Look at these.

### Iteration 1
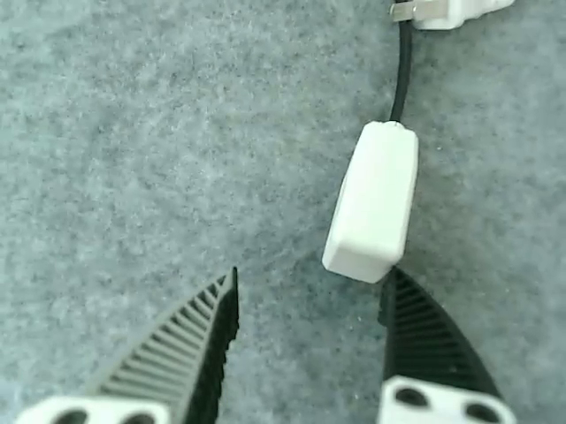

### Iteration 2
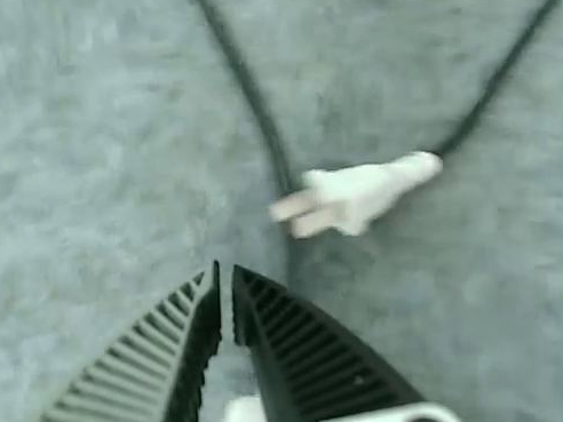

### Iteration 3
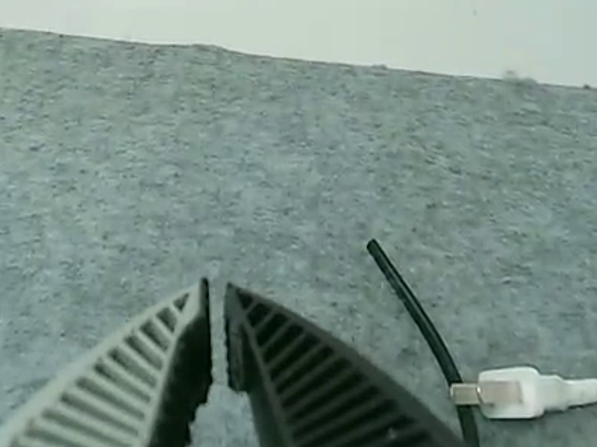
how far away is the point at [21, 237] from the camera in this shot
275 mm.
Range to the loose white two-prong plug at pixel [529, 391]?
213 mm.
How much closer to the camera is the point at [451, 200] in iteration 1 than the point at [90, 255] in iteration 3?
111 mm.
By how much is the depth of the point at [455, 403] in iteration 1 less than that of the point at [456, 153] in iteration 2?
97 mm.
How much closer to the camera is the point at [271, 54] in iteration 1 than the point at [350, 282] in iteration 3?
106 mm.
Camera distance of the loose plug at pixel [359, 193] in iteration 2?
144 mm.
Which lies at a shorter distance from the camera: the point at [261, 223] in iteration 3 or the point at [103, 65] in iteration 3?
The point at [261, 223] in iteration 3.
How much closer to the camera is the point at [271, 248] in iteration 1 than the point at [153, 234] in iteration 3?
127 mm.
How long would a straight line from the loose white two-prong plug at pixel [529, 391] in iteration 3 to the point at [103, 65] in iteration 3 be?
298 mm.
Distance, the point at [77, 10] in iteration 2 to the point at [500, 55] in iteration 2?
142 mm.
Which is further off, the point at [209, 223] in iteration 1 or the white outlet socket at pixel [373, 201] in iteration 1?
The point at [209, 223] in iteration 1.
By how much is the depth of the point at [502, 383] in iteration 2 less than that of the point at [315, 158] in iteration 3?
175 mm.
